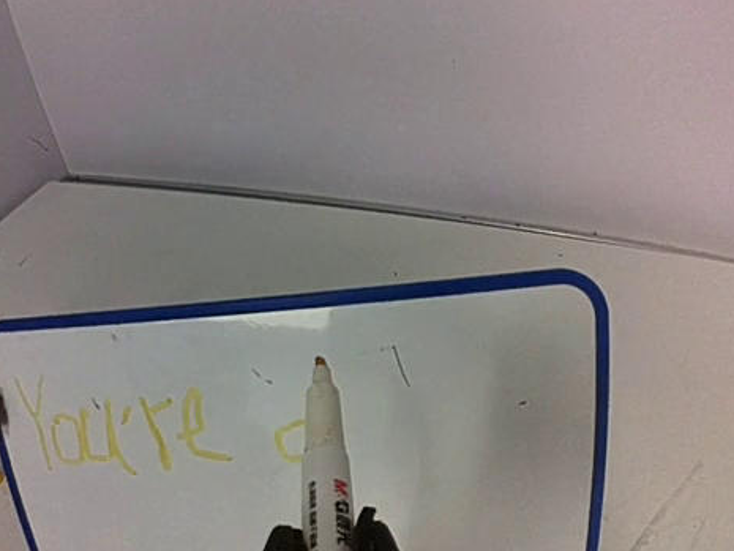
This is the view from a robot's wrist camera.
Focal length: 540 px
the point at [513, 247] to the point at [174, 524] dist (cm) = 43.0
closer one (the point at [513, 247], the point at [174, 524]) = point at [174, 524]
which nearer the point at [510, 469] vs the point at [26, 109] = point at [510, 469]
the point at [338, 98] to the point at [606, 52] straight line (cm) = 30.3
